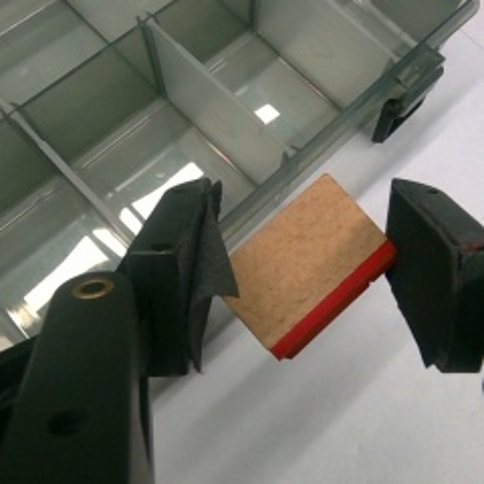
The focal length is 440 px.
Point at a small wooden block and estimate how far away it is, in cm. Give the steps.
Position in the image: (309, 263)
Edges: (245, 321), (365, 213)
Size in the image = √((365 - 245)² + (321 - 213)²) = 161 px
Physical size ≈ 3.2 cm
Depth = focal length · physical size / size in the image = 440 · 3.2 / 161 = 8.7 cm
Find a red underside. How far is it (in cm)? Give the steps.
Position in the image: (374, 267)
Edges: (276, 357), (394, 247)
Size in the image = √((394 - 276)² + (357 - 247)²) = 161 px
Physical size ≈ 3.2 cm
Depth = focal length · physical size / size in the image = 440 · 3.2 / 161 = 8.7 cm
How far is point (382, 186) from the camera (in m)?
0.17
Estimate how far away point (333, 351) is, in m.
0.15
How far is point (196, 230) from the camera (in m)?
0.09
